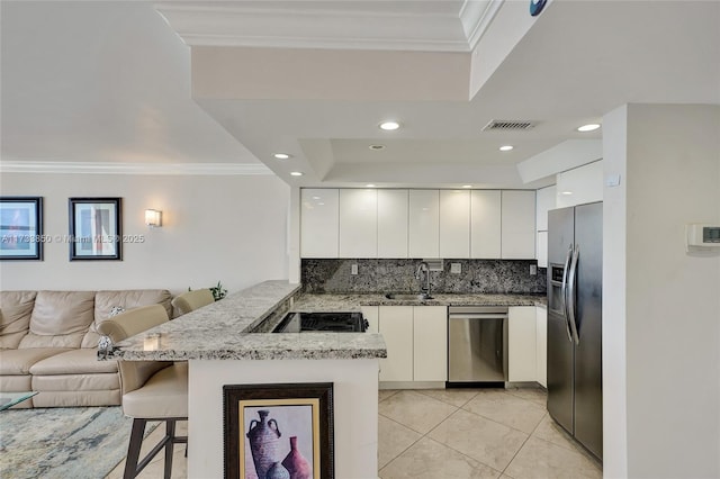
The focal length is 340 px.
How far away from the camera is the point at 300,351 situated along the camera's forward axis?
146 cm

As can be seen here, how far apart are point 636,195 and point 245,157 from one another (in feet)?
11.1

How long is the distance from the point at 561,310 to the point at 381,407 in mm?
1759

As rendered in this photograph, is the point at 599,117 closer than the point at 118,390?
Yes

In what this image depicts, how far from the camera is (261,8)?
4.28ft

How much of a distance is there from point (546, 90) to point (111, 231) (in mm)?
4477

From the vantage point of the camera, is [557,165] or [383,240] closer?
[557,165]

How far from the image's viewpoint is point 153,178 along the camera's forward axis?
3953 millimetres

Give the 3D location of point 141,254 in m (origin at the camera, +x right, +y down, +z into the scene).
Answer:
(-2.57, 0.18, 3.96)

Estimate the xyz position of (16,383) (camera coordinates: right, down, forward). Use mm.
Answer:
(-3106, 1306, 3041)

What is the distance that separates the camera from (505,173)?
3525 mm

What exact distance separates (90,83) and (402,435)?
318cm

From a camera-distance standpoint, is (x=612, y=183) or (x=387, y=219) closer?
(x=612, y=183)

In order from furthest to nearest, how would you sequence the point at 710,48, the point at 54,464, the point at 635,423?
the point at 54,464 → the point at 635,423 → the point at 710,48

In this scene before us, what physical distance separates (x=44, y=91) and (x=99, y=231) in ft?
7.42

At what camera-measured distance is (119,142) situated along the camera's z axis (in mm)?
3119

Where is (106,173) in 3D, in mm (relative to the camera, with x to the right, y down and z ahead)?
(-2955, -767, 3920)

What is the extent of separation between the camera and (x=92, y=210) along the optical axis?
391 centimetres

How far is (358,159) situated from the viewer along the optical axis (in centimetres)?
335

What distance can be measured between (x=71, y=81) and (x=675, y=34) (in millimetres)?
2821

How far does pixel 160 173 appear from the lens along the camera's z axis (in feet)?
13.0

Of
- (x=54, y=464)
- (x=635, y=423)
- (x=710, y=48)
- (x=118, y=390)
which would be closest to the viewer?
(x=710, y=48)

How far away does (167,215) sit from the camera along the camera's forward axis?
3.97 m
